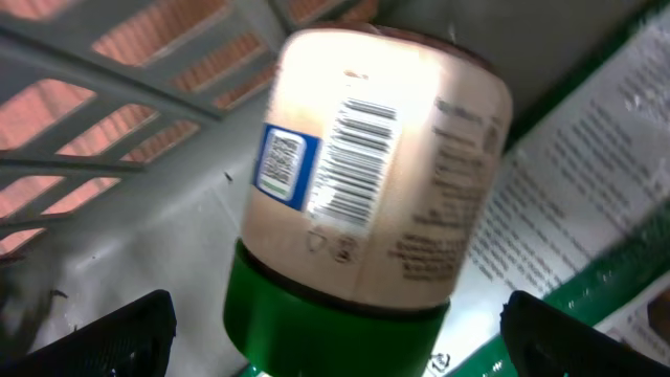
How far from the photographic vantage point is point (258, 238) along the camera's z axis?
81 mm

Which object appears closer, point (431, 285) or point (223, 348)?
point (431, 285)

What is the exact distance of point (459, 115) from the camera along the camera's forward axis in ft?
0.237

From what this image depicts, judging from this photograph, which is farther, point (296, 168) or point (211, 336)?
point (211, 336)

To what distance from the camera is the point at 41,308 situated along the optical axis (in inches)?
5.95

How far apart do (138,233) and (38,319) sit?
6.3 centimetres

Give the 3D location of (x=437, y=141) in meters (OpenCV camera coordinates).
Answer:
(0.021, -0.010, 0.072)

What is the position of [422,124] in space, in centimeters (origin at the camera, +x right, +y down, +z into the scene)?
(1.8, -1.3, 7.0)

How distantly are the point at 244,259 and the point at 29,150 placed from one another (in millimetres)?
57

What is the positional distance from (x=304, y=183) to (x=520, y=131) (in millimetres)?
94

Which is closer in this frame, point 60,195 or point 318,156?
point 318,156

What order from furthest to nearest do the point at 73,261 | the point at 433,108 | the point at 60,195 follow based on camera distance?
the point at 73,261 → the point at 60,195 → the point at 433,108

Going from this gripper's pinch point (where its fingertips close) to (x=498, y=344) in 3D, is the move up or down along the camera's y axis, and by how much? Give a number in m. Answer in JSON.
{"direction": "down", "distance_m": 0.025}

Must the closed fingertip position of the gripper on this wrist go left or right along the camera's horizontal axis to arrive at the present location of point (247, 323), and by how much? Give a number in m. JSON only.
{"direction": "left", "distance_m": 0.021}

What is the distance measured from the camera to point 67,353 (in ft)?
0.199

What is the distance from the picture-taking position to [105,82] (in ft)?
0.237

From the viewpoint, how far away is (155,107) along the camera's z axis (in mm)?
92

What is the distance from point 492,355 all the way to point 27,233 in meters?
0.180

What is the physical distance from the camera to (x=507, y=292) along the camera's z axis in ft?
0.421

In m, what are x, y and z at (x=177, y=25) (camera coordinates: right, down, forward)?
(-0.033, -0.033, 0.069)

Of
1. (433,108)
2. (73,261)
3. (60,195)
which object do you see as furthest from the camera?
(73,261)

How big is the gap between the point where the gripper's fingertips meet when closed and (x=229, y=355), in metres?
0.082

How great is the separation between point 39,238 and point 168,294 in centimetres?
8.1

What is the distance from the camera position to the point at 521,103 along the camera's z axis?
12.8cm

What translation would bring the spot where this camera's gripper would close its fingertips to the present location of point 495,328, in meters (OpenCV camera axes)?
(0.062, 0.020, 0.034)

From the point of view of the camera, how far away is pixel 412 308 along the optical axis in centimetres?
7.9

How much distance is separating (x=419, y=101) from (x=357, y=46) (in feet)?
0.056
